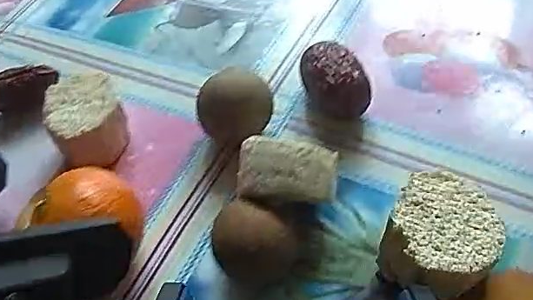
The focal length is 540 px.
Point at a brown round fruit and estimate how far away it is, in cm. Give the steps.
Position in the image: (231, 101)
Edge pixels: (201, 123), (267, 86)
Size in pixels = √((267 - 201)² + (123 - 86)²) = 76 px
Real size ≈ 2.3 cm
Distance from the camera = focal length · real size / size in pixels = 540 · 2.3 / 76 = 16.3 cm
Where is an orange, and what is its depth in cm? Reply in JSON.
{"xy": [87, 191], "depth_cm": 12.8}
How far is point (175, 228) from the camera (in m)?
0.151
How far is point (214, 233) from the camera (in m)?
0.132
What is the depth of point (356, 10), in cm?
19.6
